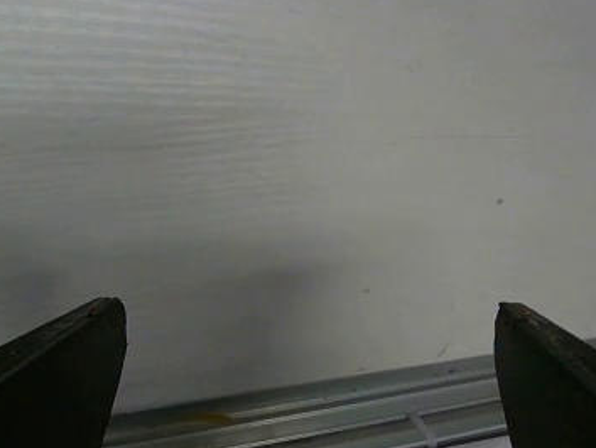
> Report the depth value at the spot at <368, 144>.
8.8 inches
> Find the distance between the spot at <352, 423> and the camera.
10.3 inches
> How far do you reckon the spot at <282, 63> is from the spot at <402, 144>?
2.0 inches
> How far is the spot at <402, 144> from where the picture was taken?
8.9 inches
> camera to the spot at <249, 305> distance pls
9.1 inches
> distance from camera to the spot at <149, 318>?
8.7 inches
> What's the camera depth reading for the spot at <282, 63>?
8.1 inches
